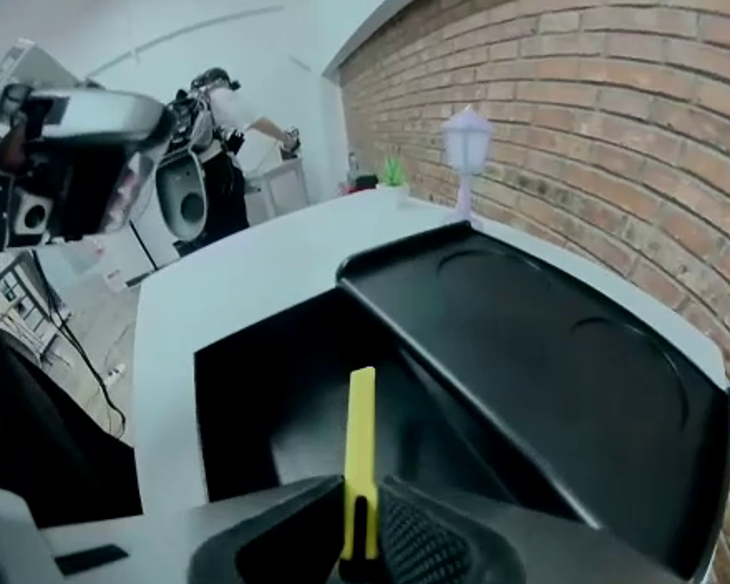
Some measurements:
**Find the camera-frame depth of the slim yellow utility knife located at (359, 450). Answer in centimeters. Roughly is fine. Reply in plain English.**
The distance between the lens and the slim yellow utility knife located at (359, 450) is 10 centimeters.

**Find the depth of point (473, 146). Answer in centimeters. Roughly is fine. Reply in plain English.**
The distance between the lens and point (473, 146) is 31 centimeters.

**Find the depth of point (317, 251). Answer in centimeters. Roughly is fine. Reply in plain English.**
The distance between the lens and point (317, 251) is 39 centimeters.

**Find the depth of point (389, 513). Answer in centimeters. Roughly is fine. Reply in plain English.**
The distance between the lens and point (389, 513) is 8 centimeters.

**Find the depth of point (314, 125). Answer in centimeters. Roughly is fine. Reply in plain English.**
The distance between the lens and point (314, 125) is 200 centimeters.

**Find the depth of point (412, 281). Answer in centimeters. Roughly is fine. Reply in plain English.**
The distance between the lens and point (412, 281) is 16 centimeters.

